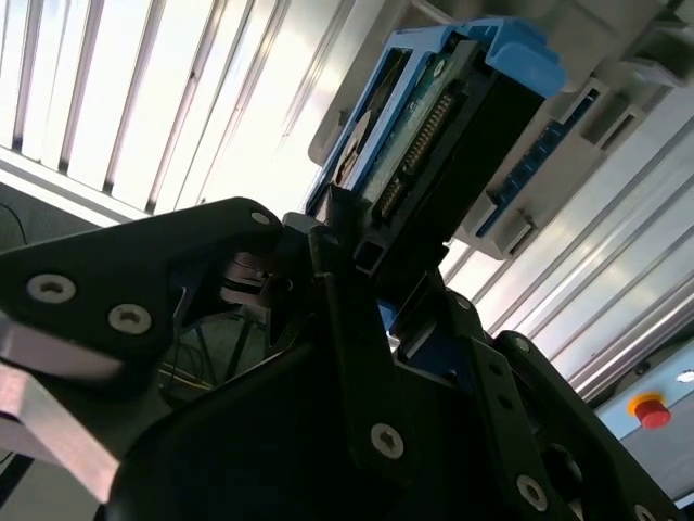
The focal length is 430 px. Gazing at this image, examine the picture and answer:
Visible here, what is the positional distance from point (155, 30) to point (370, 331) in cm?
33.1

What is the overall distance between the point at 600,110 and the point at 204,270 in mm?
343

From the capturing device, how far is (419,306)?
0.417 feet

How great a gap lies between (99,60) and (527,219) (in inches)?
14.58

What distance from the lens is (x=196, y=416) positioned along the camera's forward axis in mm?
63

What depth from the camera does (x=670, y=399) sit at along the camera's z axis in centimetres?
43.8

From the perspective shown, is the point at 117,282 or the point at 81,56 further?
the point at 81,56

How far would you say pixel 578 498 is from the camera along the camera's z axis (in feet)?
0.287

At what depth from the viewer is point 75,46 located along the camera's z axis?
1.070 ft

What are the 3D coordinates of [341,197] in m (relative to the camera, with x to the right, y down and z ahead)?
(-0.001, -0.022, 0.155)

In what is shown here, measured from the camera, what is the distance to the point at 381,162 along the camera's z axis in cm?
15.5

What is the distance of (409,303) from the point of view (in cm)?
13.0

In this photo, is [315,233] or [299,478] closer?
[299,478]

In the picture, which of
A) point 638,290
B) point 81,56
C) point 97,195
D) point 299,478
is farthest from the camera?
point 638,290

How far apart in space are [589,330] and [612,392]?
0.085m

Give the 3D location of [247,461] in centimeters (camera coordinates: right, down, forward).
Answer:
(-1.4, 2.9, 6.1)

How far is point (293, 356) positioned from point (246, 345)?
149.2 cm

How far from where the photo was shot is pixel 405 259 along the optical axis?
0.124m

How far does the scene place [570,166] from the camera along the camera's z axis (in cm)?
35.2

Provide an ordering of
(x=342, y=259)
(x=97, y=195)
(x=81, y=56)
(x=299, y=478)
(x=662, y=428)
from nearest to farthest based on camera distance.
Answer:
(x=299, y=478), (x=342, y=259), (x=81, y=56), (x=97, y=195), (x=662, y=428)

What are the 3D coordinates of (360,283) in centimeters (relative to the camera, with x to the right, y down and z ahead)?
(0.4, 0.6, 10.1)

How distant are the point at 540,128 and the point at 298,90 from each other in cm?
19.3
